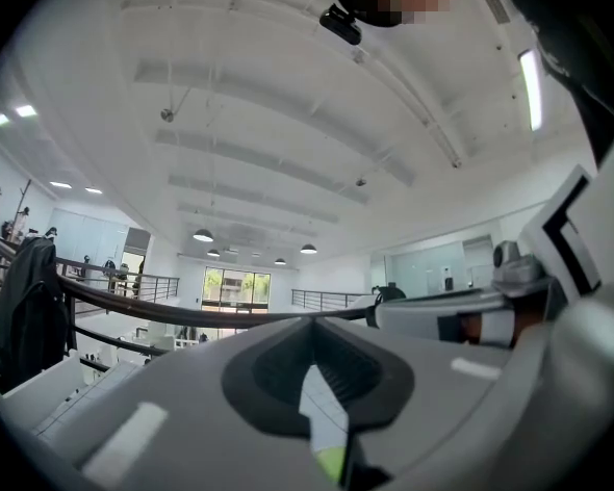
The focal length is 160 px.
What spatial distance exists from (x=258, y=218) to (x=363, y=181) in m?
3.626

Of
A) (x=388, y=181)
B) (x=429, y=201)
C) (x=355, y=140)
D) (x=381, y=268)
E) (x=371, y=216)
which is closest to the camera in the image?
(x=355, y=140)

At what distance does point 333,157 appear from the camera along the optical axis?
2.900 m

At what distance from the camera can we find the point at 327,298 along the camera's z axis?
16.707 ft

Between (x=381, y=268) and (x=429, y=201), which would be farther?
(x=381, y=268)

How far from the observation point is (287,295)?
6.228 meters

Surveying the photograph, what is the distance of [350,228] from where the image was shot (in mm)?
4869

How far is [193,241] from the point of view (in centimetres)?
510.7

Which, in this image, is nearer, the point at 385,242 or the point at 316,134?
the point at 316,134

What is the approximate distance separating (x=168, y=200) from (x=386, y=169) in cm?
569.2

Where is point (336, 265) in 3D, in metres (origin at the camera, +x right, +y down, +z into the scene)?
(1.003, 0.691, 5.243)

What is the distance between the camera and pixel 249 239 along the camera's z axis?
5.939 meters

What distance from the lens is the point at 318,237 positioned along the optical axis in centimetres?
608.6

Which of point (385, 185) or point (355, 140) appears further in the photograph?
point (385, 185)

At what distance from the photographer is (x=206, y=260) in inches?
209.59

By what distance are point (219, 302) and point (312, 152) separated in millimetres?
5862

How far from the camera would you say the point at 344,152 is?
2723 mm

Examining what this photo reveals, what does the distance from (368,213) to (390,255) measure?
1805 millimetres

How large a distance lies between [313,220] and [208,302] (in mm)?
4924

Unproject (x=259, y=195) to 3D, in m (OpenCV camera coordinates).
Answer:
(-1.318, -1.401, 4.144)

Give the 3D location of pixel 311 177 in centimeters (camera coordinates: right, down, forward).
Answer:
(10.8, -158.3, 345.5)

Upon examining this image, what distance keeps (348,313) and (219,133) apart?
3.411 metres

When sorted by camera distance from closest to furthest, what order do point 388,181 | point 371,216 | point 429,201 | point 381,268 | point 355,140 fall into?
point 355,140
point 429,201
point 388,181
point 371,216
point 381,268
